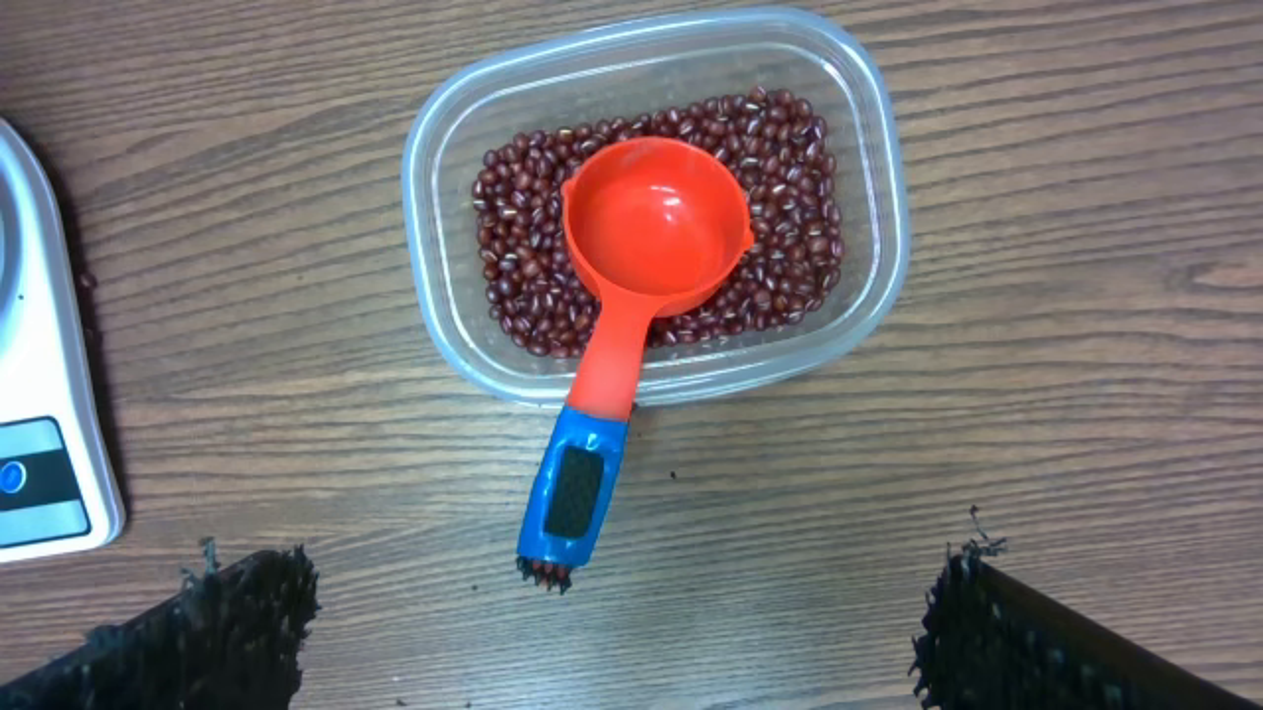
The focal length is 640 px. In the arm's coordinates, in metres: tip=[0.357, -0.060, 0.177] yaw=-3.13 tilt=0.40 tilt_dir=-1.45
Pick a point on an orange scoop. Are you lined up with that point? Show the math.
Orange scoop: at (652, 225)
Going straight down, the gripper lands at: (647, 417)
Error right in the image ~ 0.002 m
Error up in the image ~ 0.077 m
Image right, in the arm's axes = (cos(yaw), sin(yaw)) = (cos(-3.13), sin(-3.13)) = (-1.000, -0.012)
Image up, in the arm's axes = (-sin(yaw), cos(yaw)) = (0.012, -1.000)
Move = error right * image right + error up * image up = 0.002 * (-1.000, -0.012) + 0.077 * (0.012, -1.000) = (-0.001, -0.077) m
New position = tip + move = (0.357, -0.060) + (-0.001, -0.077) = (0.356, -0.137) m
Length of the move = sqrt((-0.001)**2 + (-0.077)**2) = 0.077 m
Lined up (within 0.02 m)? 0.077 >= 0.02, so no
